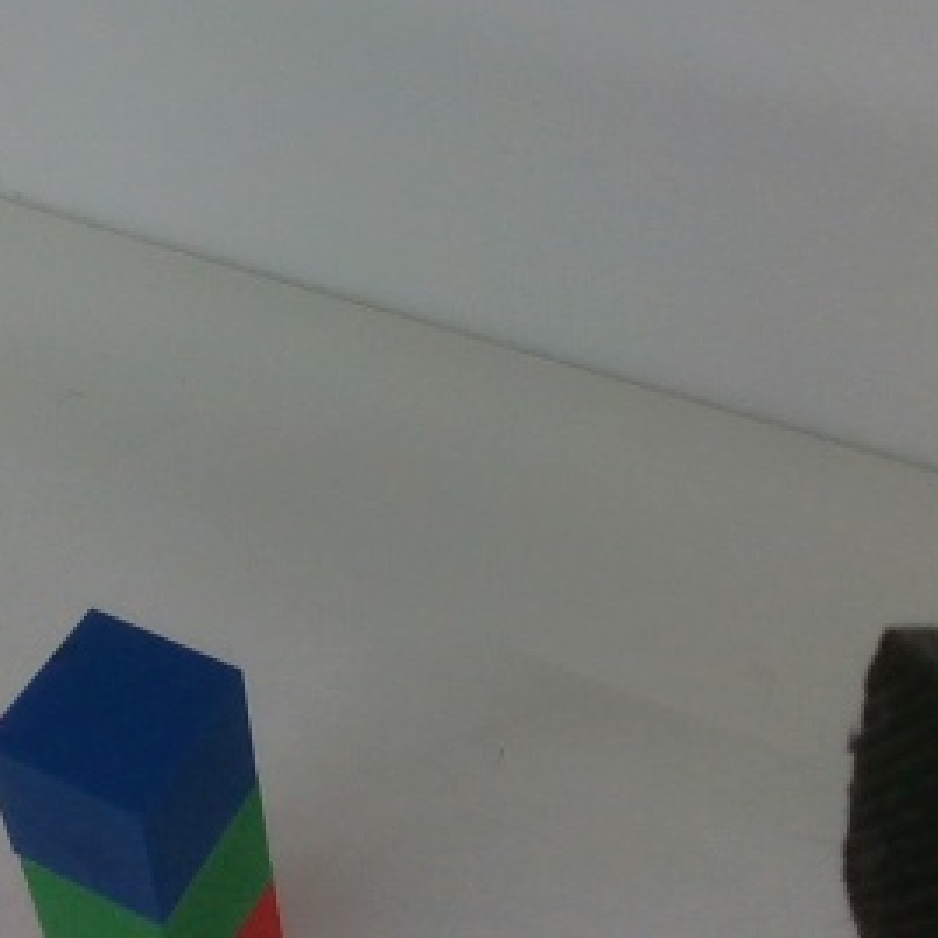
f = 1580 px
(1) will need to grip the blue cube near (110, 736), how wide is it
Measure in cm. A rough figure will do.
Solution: 6
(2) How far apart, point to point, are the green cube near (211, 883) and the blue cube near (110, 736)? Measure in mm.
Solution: 58
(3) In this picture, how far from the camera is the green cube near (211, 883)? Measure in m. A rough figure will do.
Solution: 0.42
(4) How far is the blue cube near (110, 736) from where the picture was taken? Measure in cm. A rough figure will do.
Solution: 39
